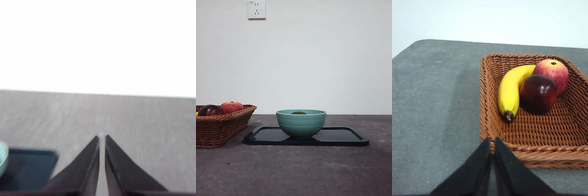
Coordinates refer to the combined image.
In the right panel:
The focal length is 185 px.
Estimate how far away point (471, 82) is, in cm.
43.7
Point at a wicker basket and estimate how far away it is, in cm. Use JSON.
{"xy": [587, 119], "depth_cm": 29.5}
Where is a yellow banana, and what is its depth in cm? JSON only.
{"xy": [511, 90], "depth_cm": 31.5}
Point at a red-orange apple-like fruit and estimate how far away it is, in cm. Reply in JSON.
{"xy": [553, 70], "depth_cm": 33.6}
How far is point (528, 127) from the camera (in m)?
0.30
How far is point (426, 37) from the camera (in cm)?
68.7
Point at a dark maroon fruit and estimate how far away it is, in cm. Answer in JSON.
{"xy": [538, 93], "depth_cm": 29.8}
